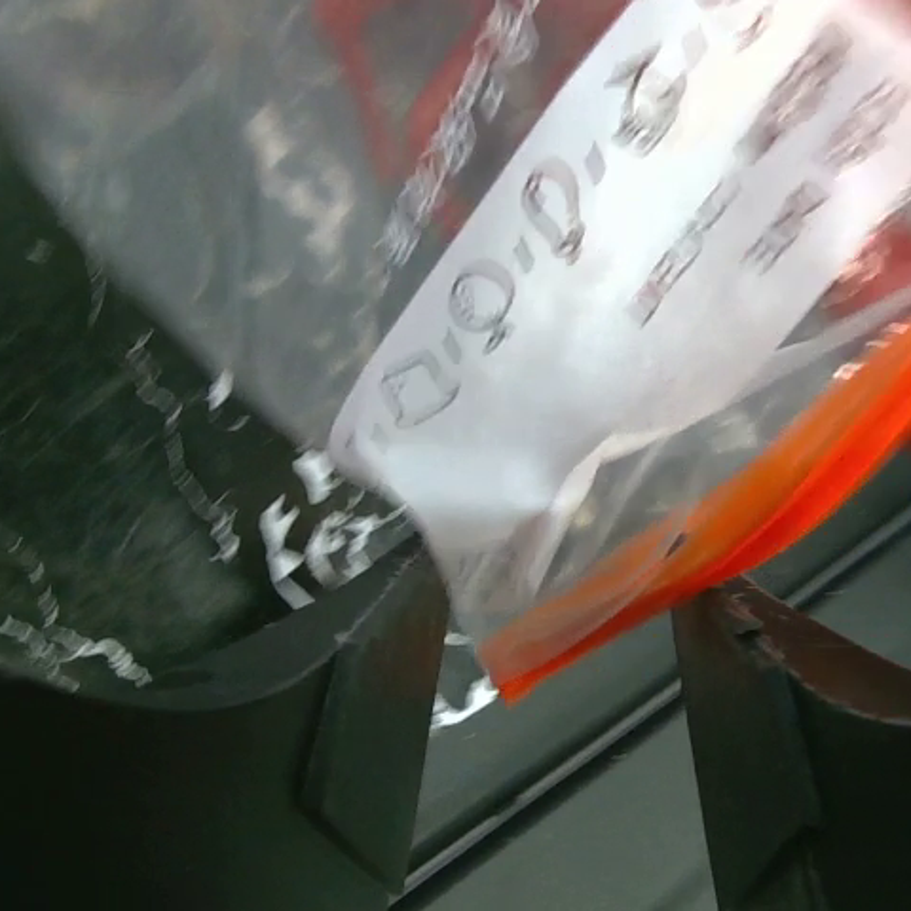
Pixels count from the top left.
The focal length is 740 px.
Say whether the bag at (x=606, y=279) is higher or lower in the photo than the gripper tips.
Higher.
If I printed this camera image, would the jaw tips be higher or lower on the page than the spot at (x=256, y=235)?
Lower.
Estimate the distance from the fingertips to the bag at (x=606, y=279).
6.4 cm.
